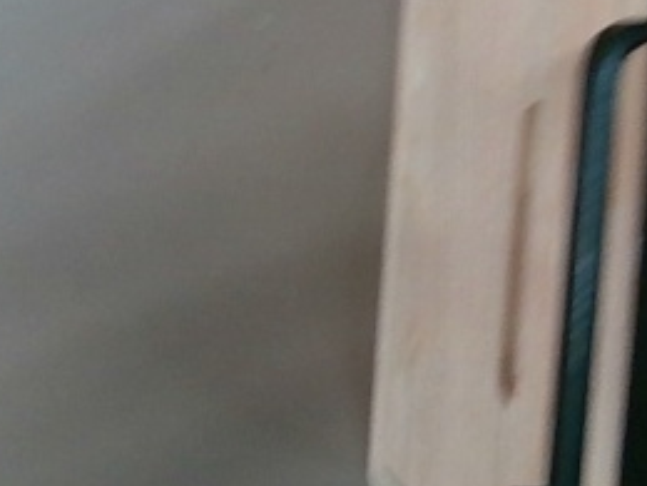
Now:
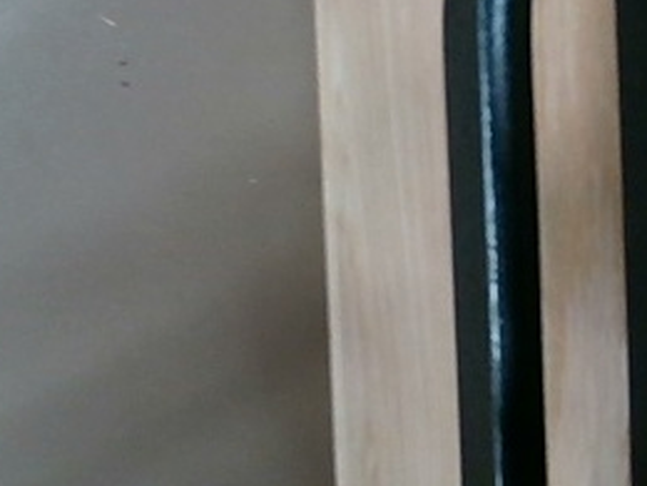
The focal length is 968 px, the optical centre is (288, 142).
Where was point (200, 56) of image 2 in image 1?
[310, 42]
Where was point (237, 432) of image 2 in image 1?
[304, 310]
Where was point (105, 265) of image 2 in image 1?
[229, 181]
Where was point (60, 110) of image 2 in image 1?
[212, 70]
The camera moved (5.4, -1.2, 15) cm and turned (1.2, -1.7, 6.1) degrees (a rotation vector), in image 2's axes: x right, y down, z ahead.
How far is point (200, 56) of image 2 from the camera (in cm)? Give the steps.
Match in image 1: (310, 42)
Lens distortion: small
With the camera's turn undone = (310, 42) rotated by (-1.2, 1.7, -6.1) degrees = (329, 59)
Shift in x = 329 - 200 = 129 px
Pixels from centre = 329 - 288 = 41 px
Depth = (focal length * move right - pixels from centre * move ahead) / shift = (968 * 5.4 - 41 * 15) / 129 = (5227.2 - 615) / 129 = 4612.2 / 129 = 35.8 cm
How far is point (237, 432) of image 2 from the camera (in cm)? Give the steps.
Match in image 1: (304, 310)
Lens distortion: small
With the camera's turn undone = (304, 310) rotated by (-1.2, 1.7, -6.1) degrees = (352, 327)
Shift in x = 352 - 237 = 115 px
Pixels from centre = 352 - 288 = 64 px
Depth = (focal length * move right - pixels from centre * move ahead) / shift = (968 * 5.4 - 64 * 15) / 115 = (5227.2 - 960) / 115 = 4267.2 / 115 = 37.1 cm
